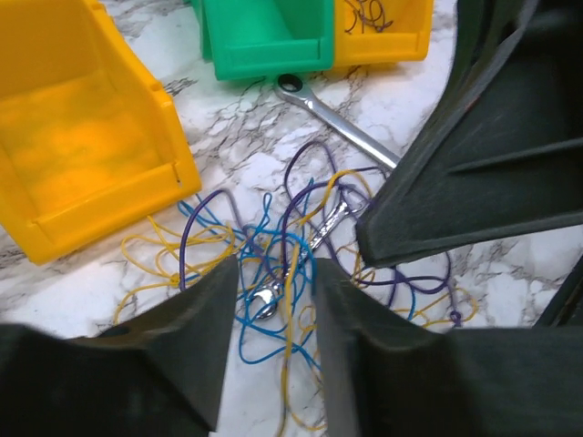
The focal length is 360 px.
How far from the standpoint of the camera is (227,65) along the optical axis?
1.046 feet

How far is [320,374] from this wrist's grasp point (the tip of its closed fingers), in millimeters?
140

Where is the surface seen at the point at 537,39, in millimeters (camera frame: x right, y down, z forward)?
(75, -56, 108)

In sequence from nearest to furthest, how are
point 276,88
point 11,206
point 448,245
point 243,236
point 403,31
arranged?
point 448,245 < point 11,206 < point 243,236 < point 276,88 < point 403,31

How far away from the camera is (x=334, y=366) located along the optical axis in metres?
0.09

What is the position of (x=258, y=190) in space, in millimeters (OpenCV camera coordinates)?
(-31, -28, 311)

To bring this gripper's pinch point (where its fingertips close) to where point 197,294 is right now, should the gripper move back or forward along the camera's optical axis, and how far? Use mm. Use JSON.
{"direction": "back", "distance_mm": 50}

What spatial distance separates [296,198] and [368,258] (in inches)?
7.90

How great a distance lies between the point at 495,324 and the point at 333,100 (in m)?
0.26

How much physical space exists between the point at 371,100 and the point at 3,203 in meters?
0.34

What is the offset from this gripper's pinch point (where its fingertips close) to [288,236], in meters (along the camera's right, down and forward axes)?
(0.002, -0.008, 0.142)

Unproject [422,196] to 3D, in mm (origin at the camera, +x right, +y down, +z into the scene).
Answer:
(40, -8, 111)

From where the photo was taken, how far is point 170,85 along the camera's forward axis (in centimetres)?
34.2

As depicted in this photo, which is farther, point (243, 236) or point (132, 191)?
point (243, 236)

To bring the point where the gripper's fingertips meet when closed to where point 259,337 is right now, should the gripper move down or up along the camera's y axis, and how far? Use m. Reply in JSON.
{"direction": "down", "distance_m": 0.064}

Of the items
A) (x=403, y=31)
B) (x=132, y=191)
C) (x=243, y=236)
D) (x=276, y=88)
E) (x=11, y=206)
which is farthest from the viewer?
(x=403, y=31)

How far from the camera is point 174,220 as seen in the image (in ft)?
0.93

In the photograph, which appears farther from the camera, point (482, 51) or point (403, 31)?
point (403, 31)

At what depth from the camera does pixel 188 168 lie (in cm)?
25.7

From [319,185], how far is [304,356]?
147mm

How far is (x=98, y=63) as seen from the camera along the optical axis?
316mm

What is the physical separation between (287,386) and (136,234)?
6.23 inches

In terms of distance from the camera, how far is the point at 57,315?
236mm

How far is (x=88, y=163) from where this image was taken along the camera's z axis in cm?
28.6

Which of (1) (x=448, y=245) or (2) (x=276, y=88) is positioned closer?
(1) (x=448, y=245)

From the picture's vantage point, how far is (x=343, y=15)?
0.34 m

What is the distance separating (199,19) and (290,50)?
0.10 metres
